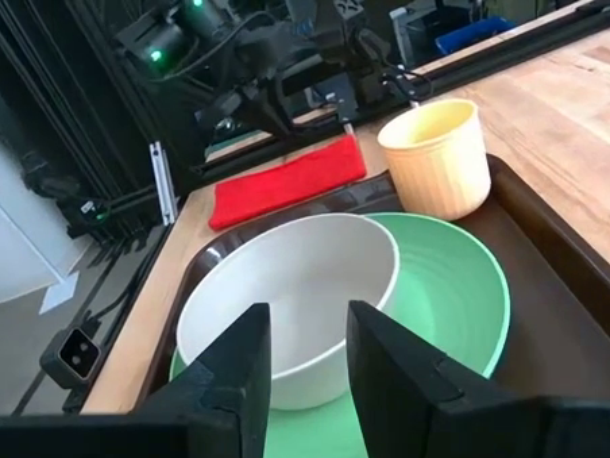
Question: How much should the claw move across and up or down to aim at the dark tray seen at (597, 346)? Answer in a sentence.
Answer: In its own frame, the gripper should go toward the dark tray by 0.186m right and 0.090m down.

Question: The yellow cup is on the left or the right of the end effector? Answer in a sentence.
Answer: The side of the gripper that the yellow cup is on is the right.

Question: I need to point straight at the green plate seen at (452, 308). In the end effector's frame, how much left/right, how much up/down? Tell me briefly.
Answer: Go 0.123m right and 0.096m down.

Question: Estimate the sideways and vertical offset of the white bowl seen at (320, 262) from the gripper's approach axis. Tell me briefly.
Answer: Shift 0.039m right and 0.095m down.

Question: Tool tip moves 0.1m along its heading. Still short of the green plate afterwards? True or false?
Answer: true

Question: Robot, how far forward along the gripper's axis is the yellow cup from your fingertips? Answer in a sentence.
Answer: In the pointing direction, the distance still to close between the jaws and the yellow cup is 0.285m.

